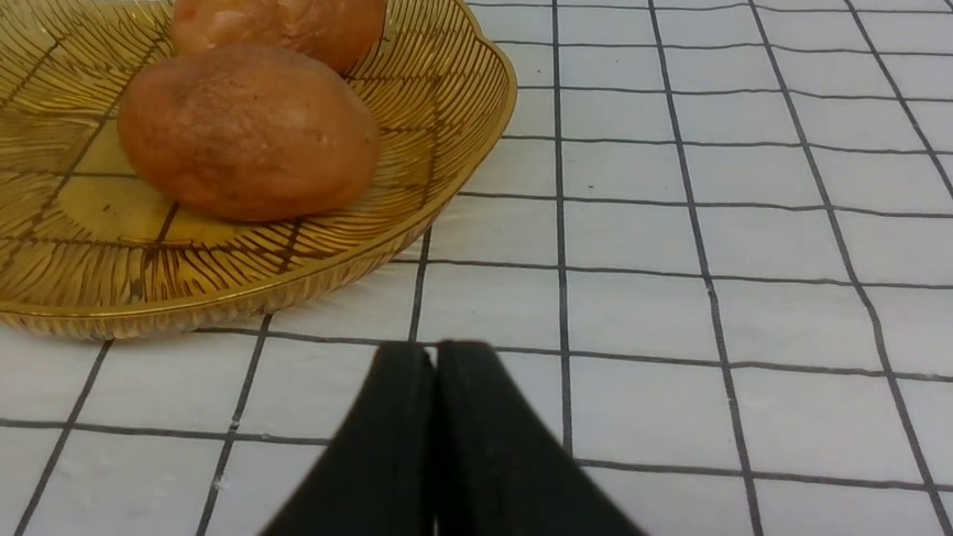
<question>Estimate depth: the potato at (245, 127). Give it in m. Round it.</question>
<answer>Approximately 0.33 meters.</answer>
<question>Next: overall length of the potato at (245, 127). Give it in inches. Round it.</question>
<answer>Probably 4 inches.</answer>
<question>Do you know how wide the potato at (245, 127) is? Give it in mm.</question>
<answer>Probably around 61 millimeters.</answer>
